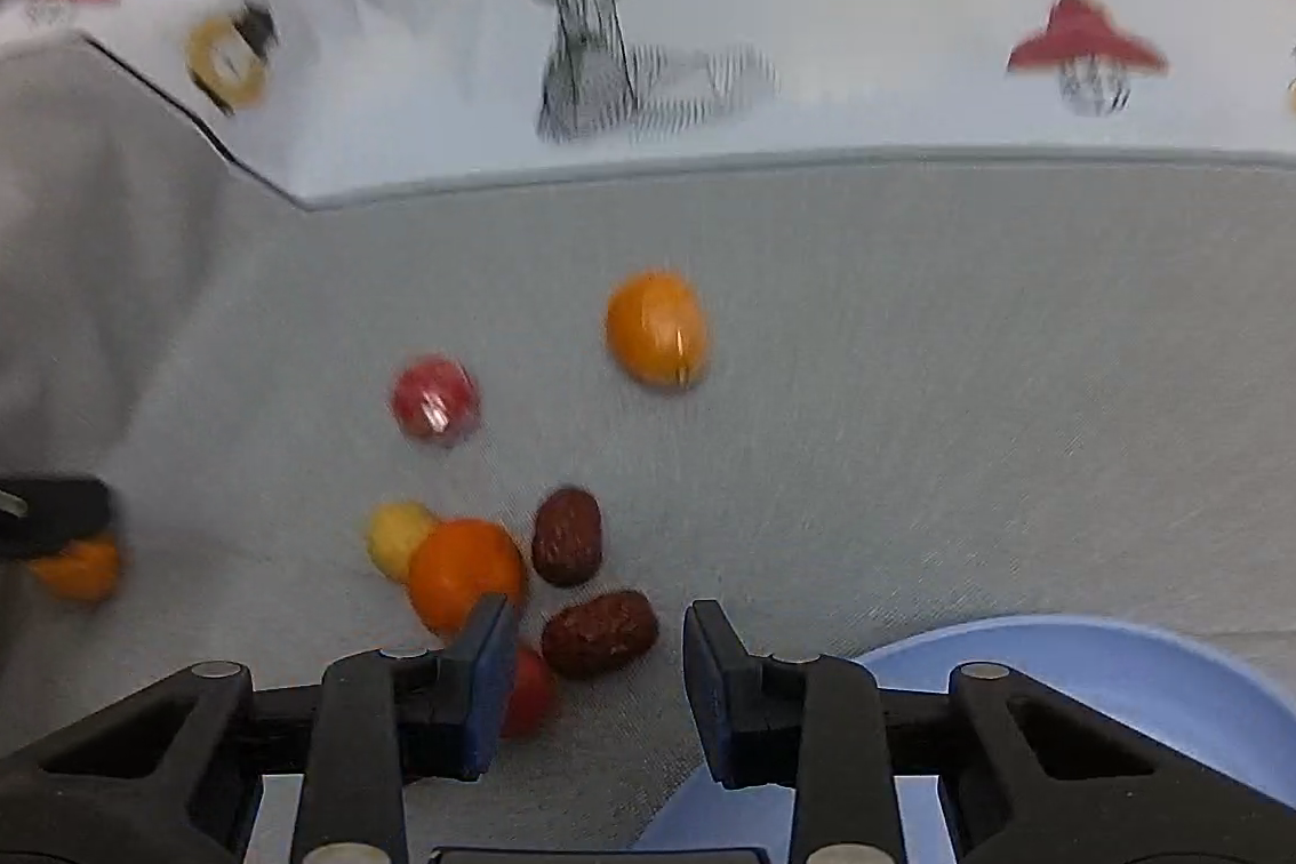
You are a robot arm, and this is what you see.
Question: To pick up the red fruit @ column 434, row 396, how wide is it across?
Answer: About 32 mm

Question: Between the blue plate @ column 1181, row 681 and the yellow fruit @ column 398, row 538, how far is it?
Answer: About 227 mm

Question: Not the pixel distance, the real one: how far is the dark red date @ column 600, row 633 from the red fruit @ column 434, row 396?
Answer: About 109 mm

